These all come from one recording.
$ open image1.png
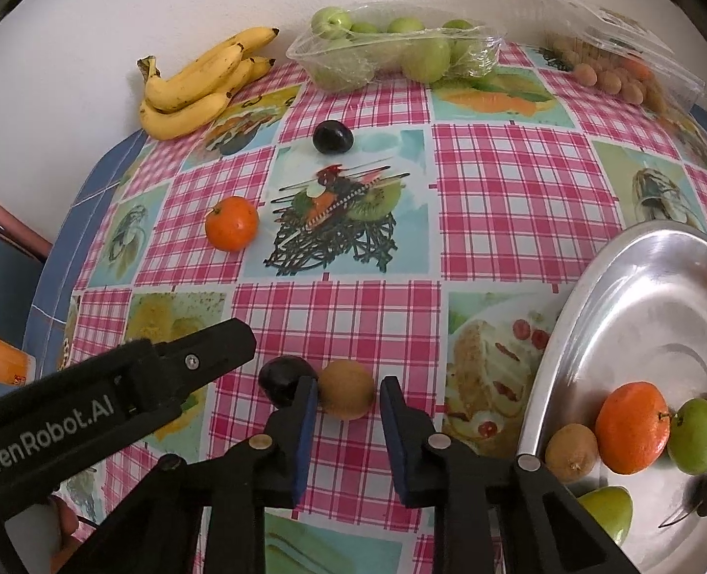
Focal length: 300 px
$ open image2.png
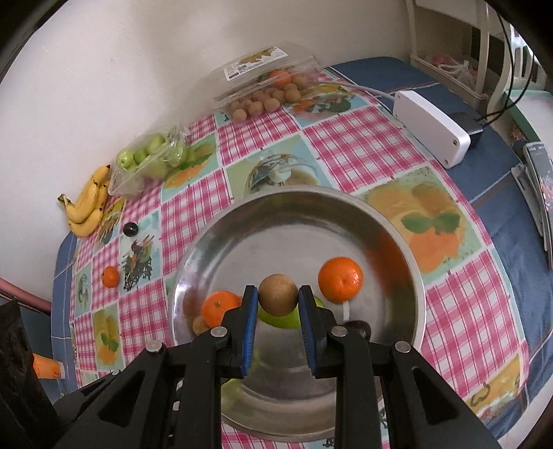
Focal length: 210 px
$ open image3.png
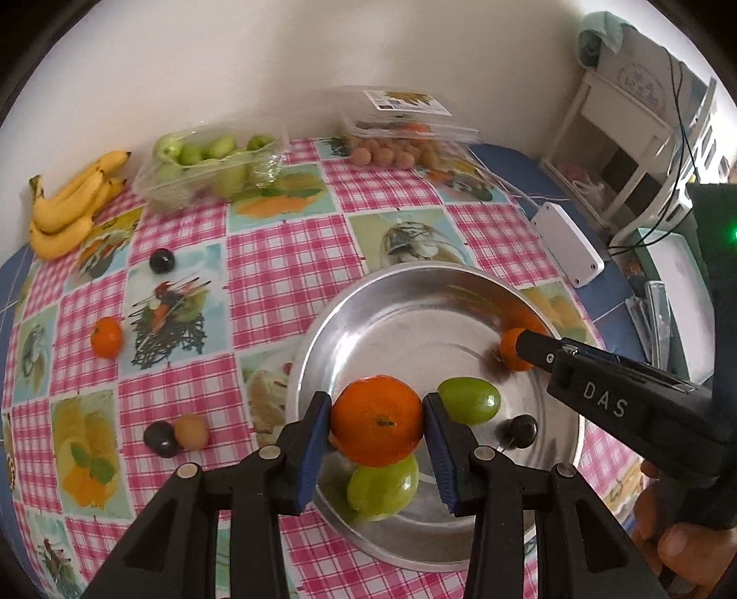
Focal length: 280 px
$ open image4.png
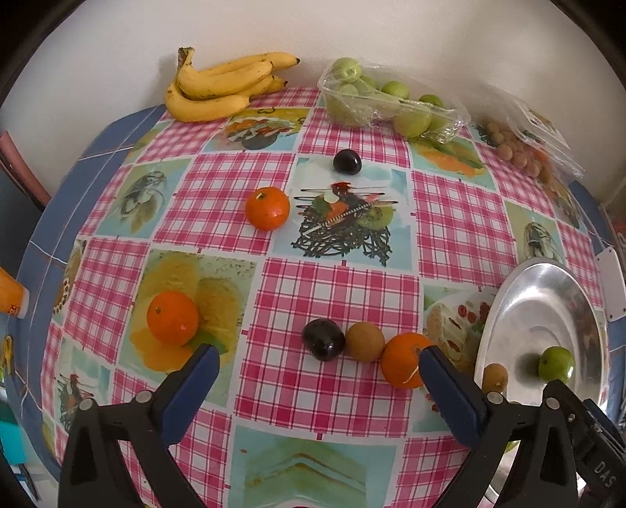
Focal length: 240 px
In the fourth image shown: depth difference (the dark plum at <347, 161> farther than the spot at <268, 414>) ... 2.5 in
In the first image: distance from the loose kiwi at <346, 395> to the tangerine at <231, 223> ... 4.8 in
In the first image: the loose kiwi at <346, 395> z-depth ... 4.7 in
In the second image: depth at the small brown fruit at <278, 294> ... 4.8 in
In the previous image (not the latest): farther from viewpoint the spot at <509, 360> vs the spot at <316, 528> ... the spot at <509, 360>
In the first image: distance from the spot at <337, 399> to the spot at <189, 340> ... 2.5 in
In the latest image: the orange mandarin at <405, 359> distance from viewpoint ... 5.1 in
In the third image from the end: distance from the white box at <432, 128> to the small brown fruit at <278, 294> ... 10.0 in
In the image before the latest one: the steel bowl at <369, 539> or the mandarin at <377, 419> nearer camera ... the mandarin
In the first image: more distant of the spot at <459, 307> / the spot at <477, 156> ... the spot at <477, 156>
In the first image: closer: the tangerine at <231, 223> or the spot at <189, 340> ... the spot at <189, 340>
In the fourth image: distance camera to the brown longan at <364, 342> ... 5.6 in
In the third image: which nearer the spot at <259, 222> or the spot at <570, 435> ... the spot at <570, 435>
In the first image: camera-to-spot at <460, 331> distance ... 5.3 in
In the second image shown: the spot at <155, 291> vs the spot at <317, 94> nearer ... the spot at <155, 291>
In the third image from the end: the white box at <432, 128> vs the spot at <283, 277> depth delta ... 1.8 in
